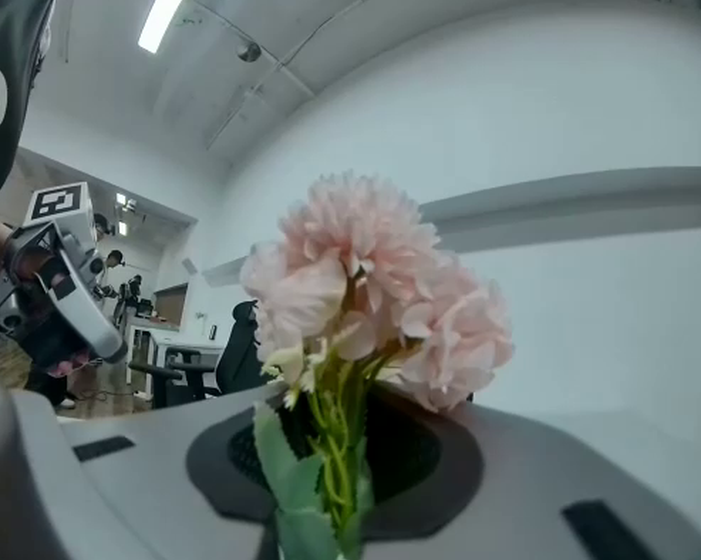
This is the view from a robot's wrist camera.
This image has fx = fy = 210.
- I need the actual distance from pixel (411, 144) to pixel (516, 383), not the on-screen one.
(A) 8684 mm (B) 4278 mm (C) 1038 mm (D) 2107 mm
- (C)
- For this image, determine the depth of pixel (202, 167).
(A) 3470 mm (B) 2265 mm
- (B)
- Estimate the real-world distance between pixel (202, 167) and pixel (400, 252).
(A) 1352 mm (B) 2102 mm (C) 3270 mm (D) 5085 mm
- (C)
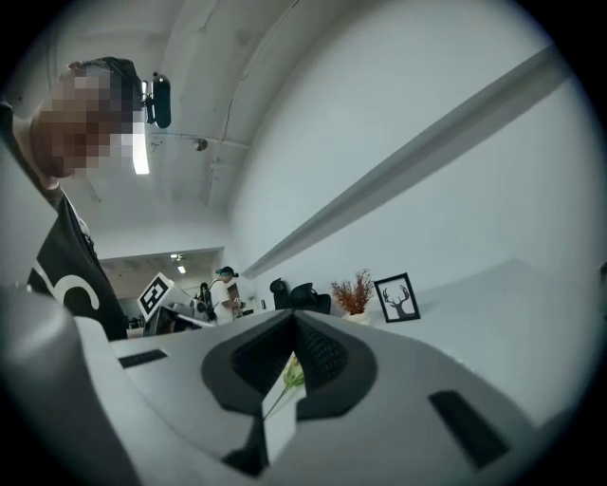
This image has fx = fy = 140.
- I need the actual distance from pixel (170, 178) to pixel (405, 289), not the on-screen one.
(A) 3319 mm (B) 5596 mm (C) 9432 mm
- (A)
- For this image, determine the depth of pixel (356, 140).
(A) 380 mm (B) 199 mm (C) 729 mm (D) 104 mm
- (C)
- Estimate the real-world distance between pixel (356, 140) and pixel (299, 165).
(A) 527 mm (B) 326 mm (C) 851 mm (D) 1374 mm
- (A)
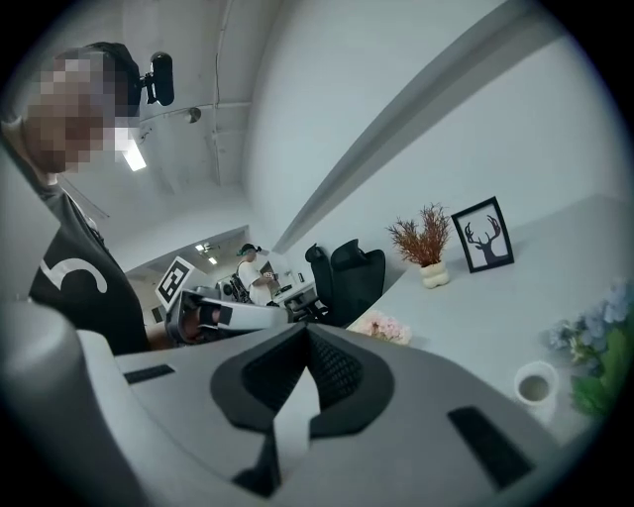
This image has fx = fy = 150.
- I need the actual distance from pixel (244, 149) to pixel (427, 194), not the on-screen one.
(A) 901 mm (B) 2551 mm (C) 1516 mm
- (B)
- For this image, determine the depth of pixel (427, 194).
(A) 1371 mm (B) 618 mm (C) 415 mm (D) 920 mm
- (B)
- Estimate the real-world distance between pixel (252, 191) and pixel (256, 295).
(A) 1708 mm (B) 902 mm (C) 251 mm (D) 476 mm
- (A)
